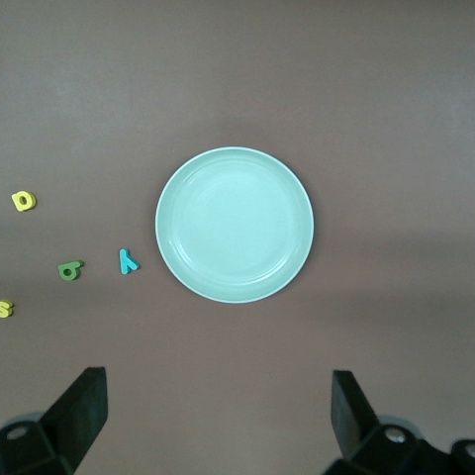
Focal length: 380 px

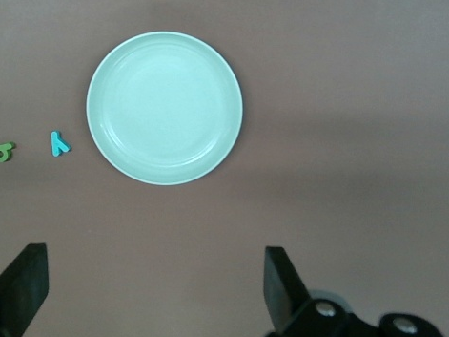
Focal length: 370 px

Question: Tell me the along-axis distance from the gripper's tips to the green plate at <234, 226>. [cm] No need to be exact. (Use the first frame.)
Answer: Roughly 34 cm

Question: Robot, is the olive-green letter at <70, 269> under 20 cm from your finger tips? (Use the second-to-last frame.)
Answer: No

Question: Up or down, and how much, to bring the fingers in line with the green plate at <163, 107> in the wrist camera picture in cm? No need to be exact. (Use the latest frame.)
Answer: Up by 4 cm

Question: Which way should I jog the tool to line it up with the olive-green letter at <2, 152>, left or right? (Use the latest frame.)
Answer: Left

